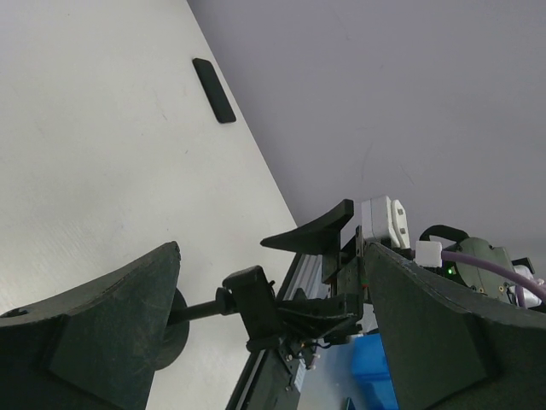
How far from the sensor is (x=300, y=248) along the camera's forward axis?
0.411 meters

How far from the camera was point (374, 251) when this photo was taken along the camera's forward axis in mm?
136

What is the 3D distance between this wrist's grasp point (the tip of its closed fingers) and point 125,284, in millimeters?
68

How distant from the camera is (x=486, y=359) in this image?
63 millimetres

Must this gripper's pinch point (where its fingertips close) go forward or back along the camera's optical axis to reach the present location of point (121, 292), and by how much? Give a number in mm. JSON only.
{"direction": "back", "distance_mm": 56}

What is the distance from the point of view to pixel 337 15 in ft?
2.387

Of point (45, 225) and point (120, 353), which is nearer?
point (120, 353)

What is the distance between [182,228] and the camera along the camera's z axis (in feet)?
1.713

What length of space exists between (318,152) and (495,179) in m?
0.417

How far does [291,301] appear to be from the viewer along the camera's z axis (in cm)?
34.5

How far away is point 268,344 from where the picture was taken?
320 millimetres

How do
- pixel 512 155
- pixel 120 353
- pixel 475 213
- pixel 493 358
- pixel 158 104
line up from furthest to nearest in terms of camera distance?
pixel 475 213 → pixel 512 155 → pixel 158 104 → pixel 120 353 → pixel 493 358

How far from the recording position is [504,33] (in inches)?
25.48

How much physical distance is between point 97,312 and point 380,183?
838mm

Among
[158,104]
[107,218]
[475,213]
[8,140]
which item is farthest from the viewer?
[475,213]

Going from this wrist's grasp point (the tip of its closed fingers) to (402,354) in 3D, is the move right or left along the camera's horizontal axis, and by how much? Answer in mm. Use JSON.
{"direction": "right", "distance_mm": 42}

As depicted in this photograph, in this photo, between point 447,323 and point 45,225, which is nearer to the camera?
point 447,323

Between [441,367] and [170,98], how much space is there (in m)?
0.606

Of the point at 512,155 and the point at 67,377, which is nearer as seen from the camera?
the point at 67,377

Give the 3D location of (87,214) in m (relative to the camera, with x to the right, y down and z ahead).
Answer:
(-0.219, 0.005, 0.388)

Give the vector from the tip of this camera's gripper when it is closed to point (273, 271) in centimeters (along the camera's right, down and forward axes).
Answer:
(-0.2, 11.5, 58.1)

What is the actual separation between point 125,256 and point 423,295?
400mm

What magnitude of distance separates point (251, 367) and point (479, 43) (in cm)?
76.0

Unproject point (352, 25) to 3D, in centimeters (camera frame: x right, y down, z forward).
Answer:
(17.0, -40.5, 72.7)

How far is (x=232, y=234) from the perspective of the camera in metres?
0.636

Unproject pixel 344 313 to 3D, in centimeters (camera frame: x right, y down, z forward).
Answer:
(6.1, 9.1, 29.4)

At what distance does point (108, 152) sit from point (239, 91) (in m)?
0.496
